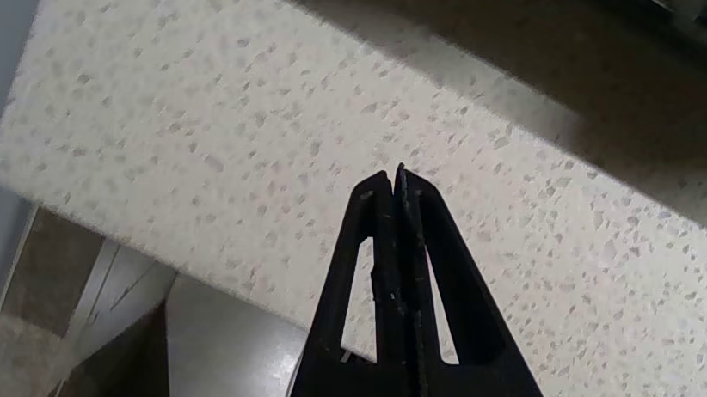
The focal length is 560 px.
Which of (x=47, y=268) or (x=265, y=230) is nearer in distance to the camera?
(x=265, y=230)

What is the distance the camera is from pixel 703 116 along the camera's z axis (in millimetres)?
196

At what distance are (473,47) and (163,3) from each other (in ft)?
0.340

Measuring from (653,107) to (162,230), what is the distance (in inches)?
7.10

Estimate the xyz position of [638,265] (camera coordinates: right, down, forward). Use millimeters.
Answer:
(108, 26, 212)

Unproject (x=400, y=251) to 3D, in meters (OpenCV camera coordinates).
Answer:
(0.009, 0.010, 0.106)

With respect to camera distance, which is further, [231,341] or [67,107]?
[231,341]

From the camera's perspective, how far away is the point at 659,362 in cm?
22.4

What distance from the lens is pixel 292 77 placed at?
0.193 meters

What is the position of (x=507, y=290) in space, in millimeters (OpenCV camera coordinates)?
(59, 36, 215)

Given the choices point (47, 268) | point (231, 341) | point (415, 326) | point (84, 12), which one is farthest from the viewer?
point (231, 341)

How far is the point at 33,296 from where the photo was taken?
48.8 centimetres

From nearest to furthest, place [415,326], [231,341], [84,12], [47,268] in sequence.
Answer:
1. [415,326]
2. [84,12]
3. [47,268]
4. [231,341]

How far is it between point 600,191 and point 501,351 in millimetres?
141

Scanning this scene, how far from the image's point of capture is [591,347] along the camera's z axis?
22.2 cm

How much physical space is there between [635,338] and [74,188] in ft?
0.732

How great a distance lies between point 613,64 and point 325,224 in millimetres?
114

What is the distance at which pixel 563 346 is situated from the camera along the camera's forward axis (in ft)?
0.728

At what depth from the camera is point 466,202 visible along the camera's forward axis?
205 millimetres

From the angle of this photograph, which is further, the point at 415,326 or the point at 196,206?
the point at 196,206

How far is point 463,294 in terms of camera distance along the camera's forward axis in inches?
3.94

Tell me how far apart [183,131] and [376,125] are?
68 mm

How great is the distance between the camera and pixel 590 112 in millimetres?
196
